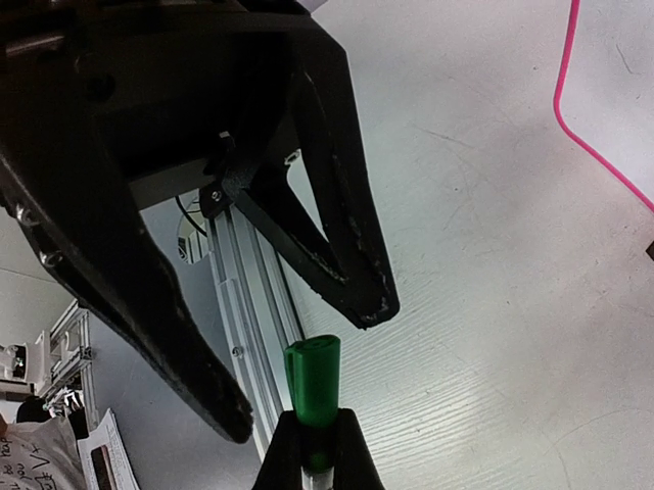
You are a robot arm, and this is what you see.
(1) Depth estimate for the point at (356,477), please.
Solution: 2.4 inches
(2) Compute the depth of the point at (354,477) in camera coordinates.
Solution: 2.4 inches
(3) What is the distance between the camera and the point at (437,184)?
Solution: 11.8 inches
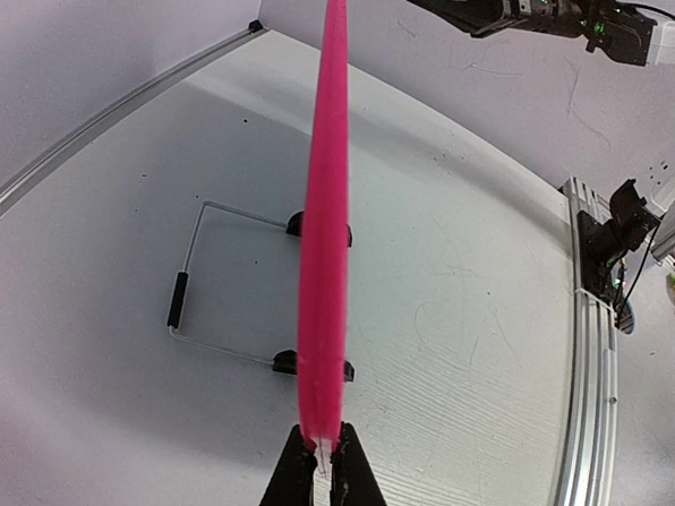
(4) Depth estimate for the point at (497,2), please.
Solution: 11.1 inches
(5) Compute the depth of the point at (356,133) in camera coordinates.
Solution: 22.6 inches
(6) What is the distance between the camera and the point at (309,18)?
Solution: 27.4 inches
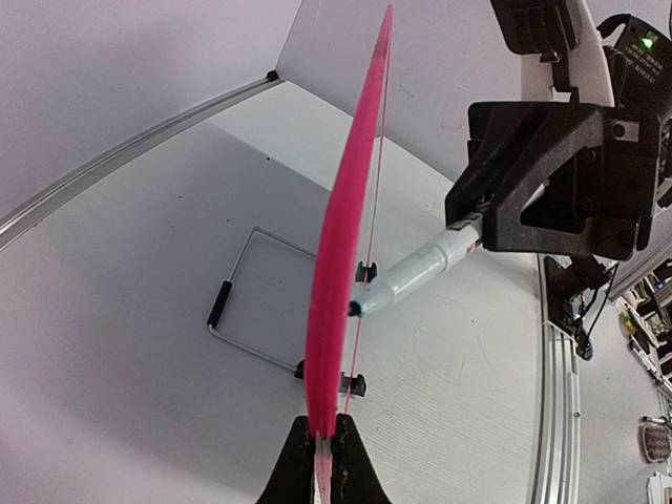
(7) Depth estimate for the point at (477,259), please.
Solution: 23.8 inches
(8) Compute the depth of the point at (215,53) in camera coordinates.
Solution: 21.8 inches
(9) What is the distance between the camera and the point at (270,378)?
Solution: 13.2 inches
